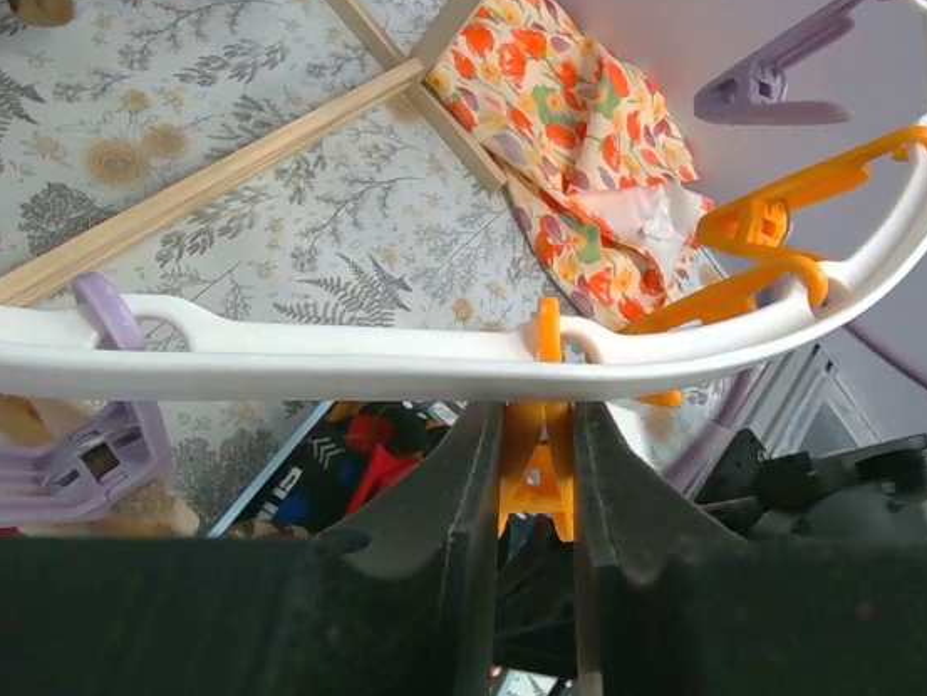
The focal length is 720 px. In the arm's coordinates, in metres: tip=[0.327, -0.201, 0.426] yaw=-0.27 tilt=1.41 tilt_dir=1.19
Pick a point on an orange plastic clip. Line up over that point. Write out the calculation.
Orange plastic clip: pixel (538, 462)
Going straight down, the gripper lands at: (539, 396)
Offset right in the picture ≈ -0.004 m
Offset up in the picture ≈ -0.016 m
Picture right, in the arm's axes = (cos(yaw), sin(yaw)) = (cos(-0.27), sin(-0.27)) = (0.964, -0.267)
Picture up, in the arm's axes = (-sin(yaw), cos(yaw)) = (0.267, 0.964)
Move = offset right × picture right + offset up × picture up = -0.004 × (0.964, -0.267) + (-0.016) × (0.267, 0.964) = (-0.008, -0.014) m
New position = tip + move = (0.327, -0.201) + (-0.008, -0.014) = (0.319, -0.215) m
Distance to move = √((-0.008)² + (-0.014)²) = 0.016 m
Lined up before the move (within 0.02 m)? 0.016 < 0.02, so yes
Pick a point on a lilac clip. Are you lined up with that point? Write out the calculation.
Lilac clip: pixel (741, 98)
Going straight down, the gripper lands at: (539, 396)
Offset right in the picture ≈ 0.072 m
Offset up in the picture ≈ 0.118 m
Picture right, in the arm's axes = (cos(yaw), sin(yaw)) = (cos(-0.27), sin(-0.27)) = (0.964, -0.267)
Picture up, in the arm's axes = (-sin(yaw), cos(yaw)) = (0.267, 0.964)
Move = offset right × picture right + offset up × picture up = 0.072 × (0.964, -0.267) + 0.118 × (0.267, 0.964) = (0.101, 0.095) m
New position = tip + move = (0.327, -0.201) + (0.101, 0.095) = (0.428, -0.106) m
Distance to move = √(0.101² + 0.095²) = 0.139 m
Lined up (within 0.02 m)? 0.139 ≥ 0.02, so no
